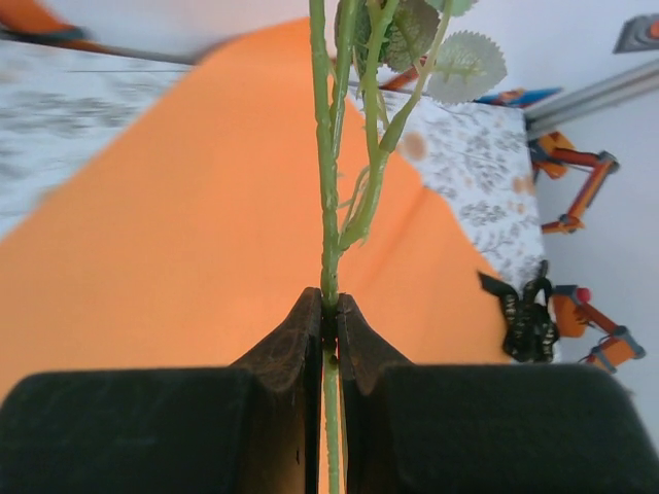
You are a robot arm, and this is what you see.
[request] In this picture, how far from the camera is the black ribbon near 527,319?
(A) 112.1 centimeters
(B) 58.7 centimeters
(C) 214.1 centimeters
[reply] B
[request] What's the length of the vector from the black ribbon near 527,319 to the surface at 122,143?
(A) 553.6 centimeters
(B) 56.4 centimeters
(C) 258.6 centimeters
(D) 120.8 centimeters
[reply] B
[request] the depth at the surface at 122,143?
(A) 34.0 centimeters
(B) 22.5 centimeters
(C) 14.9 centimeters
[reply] A
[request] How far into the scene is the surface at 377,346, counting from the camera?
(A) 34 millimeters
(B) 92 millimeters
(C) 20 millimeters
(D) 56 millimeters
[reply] B
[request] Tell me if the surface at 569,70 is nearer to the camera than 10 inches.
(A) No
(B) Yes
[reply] A
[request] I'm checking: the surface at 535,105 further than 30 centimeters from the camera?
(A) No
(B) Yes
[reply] B
